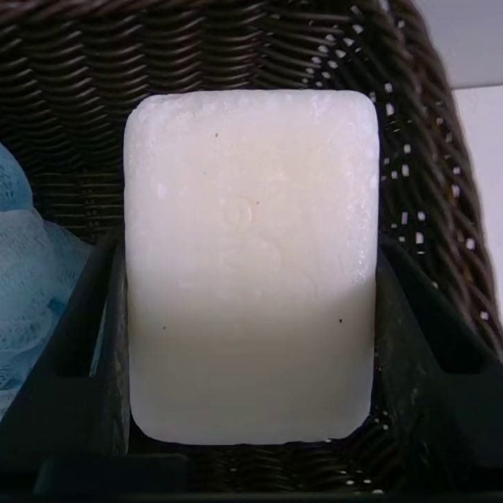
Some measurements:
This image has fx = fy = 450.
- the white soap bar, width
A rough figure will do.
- 6 centimetres
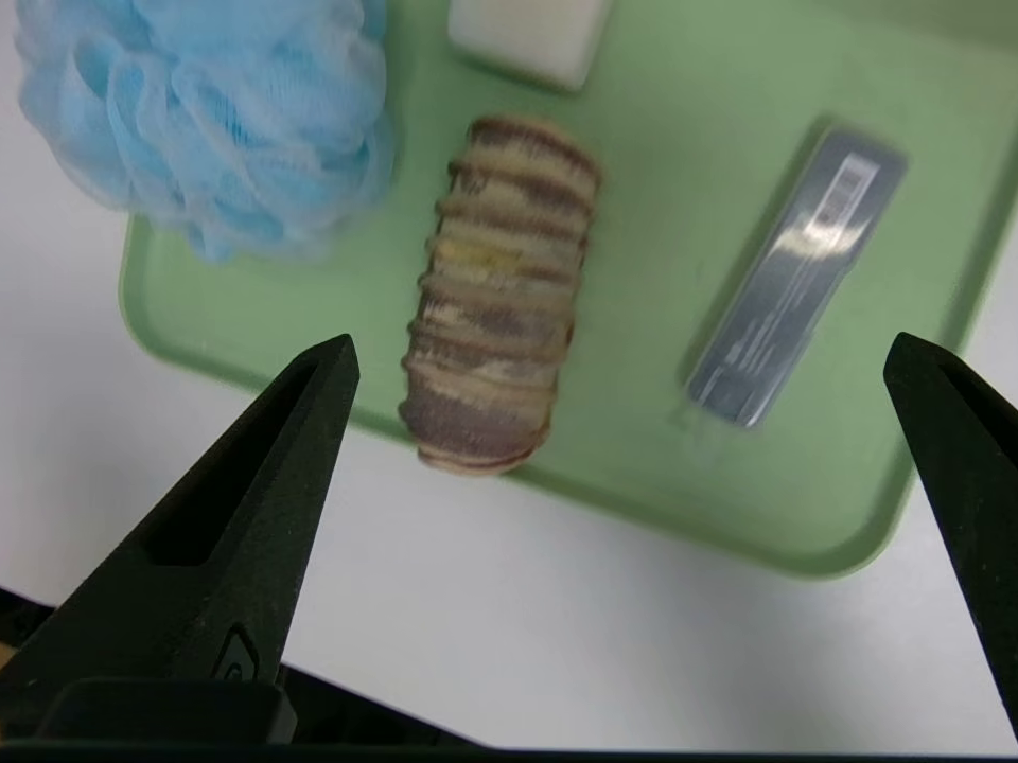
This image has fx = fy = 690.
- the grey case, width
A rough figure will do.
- 3 centimetres
